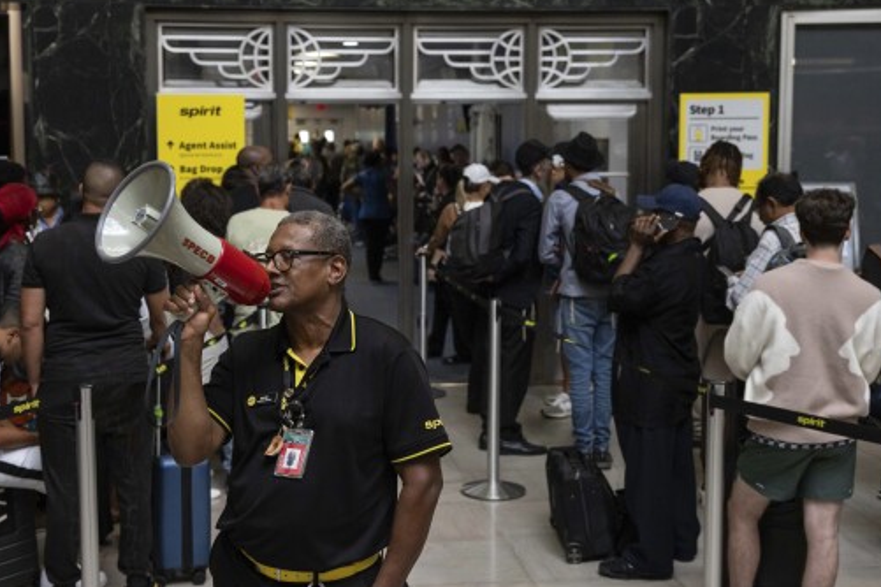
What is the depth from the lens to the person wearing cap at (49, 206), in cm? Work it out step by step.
Edge pixels: (38, 173), (33, 239)
Real size across the view ≈ 40.3 cm
Size in pixels = √((38 − 33)² + (239 − 173)²) = 66 px
Focal length ≈ 1290 px
Distance from the camera = focal length × real size / size in pixels = 1290 × 40.3 / 66 = 787.7 cm
